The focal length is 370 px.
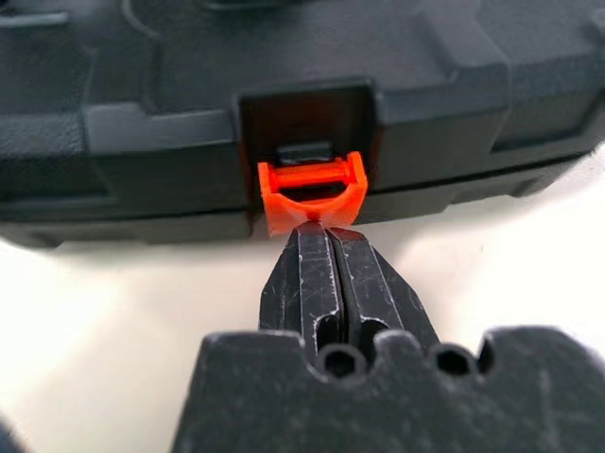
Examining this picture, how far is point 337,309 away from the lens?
6.3 centimetres

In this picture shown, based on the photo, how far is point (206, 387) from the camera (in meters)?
0.045

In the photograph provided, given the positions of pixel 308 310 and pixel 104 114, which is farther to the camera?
pixel 104 114

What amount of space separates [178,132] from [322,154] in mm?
37

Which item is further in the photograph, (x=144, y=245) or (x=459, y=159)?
(x=144, y=245)

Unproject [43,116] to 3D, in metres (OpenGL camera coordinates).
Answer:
(-0.062, 0.026, -0.089)

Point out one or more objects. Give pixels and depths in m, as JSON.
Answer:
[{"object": "orange latch", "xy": [311, 191], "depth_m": 0.098}]

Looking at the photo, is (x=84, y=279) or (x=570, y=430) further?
(x=84, y=279)

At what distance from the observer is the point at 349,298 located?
0.215 feet

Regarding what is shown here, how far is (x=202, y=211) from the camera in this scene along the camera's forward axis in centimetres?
10.9

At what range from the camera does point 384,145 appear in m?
0.096

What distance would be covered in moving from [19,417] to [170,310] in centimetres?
4.7

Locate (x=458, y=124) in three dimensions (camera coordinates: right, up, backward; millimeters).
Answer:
(39, 26, -94)

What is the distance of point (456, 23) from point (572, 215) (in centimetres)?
8.7

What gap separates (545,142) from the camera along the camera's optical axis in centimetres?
10.7

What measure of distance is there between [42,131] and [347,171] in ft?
0.245

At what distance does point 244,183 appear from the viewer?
100mm

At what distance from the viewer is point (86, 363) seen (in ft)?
0.359
